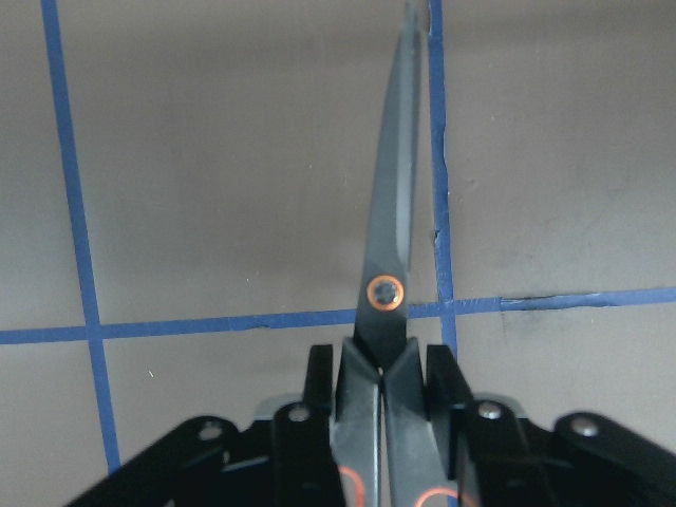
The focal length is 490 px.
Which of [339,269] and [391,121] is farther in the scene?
[339,269]

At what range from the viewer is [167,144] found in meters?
0.327

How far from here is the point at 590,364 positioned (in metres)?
0.338

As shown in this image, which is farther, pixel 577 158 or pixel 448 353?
pixel 577 158

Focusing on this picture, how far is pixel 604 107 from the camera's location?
323 millimetres

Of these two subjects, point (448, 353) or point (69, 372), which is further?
point (69, 372)

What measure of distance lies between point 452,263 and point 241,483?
0.254m

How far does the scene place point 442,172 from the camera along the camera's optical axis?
0.327 m

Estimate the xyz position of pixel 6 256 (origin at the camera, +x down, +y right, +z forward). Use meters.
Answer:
(0.003, -0.231, 0.335)

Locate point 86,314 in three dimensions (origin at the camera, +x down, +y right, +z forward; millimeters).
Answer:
(43, -178, 338)

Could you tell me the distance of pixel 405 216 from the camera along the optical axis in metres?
0.142

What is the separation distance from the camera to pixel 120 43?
0.321 metres

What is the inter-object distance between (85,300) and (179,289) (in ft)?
0.217

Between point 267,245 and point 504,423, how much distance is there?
9.78 inches

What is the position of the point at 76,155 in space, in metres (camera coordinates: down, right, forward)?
(-0.065, -0.179, 0.328)

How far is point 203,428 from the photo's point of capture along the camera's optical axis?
103 mm

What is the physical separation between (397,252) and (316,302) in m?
0.200

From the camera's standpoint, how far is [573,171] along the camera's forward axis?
12.86 inches

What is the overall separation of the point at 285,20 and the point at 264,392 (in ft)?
0.824

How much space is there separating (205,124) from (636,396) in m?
0.351

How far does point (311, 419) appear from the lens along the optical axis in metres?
0.103
